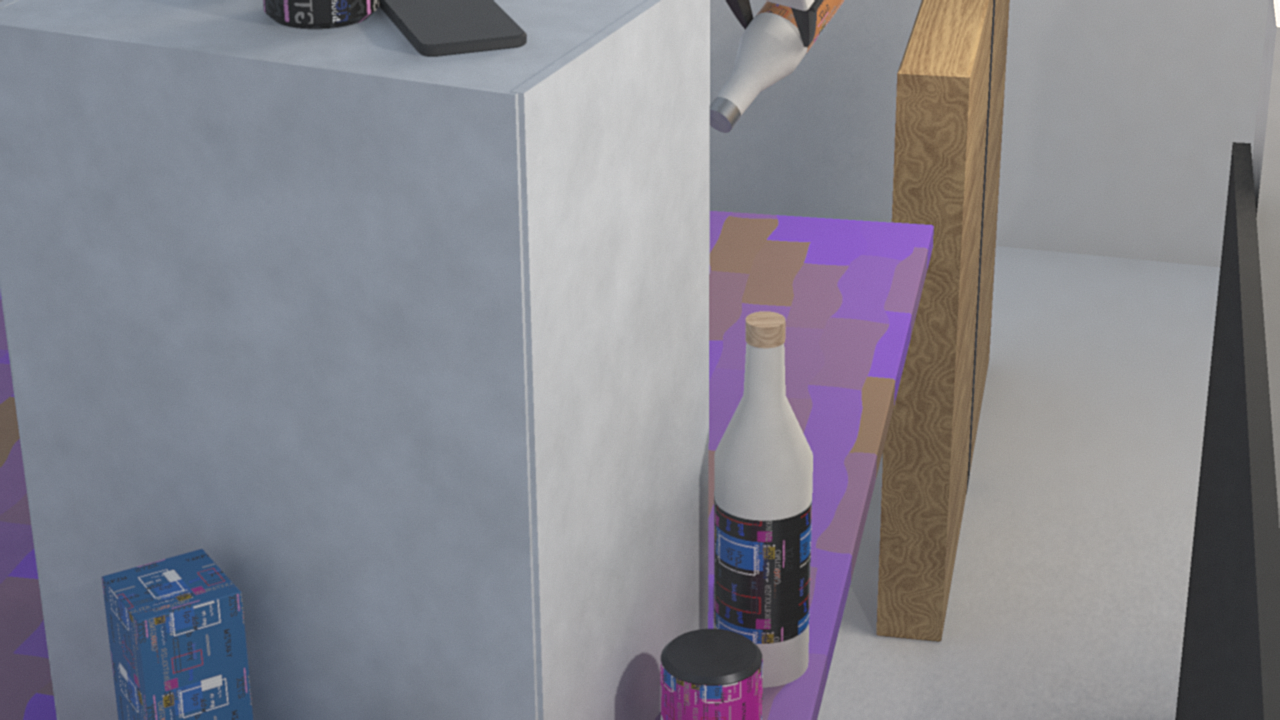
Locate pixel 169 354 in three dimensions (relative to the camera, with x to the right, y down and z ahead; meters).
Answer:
(-0.324, -0.004, 1.668)

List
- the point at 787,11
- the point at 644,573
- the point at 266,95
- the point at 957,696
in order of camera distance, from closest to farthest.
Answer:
the point at 266,95 < the point at 644,573 < the point at 787,11 < the point at 957,696

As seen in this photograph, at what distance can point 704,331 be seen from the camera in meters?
1.83

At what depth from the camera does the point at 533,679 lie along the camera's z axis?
64.98 inches

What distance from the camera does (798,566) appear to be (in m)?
1.88

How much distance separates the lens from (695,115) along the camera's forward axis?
5.719 ft

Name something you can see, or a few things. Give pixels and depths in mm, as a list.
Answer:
- bottle (764, 512): 1845 mm

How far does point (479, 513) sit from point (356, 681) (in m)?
0.19

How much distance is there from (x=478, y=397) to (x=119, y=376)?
0.938 feet

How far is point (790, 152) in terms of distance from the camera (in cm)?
447.7

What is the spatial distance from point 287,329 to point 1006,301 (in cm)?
274.0

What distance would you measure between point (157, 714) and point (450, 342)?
13.42 inches

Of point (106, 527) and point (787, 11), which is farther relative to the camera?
point (787, 11)

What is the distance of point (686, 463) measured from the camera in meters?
1.84

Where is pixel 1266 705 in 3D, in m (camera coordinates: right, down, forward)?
(0.432, 0.238, 1.669)

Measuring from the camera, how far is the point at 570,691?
170.3 centimetres

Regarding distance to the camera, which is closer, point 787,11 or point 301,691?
point 301,691

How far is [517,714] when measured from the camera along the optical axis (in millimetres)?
1669
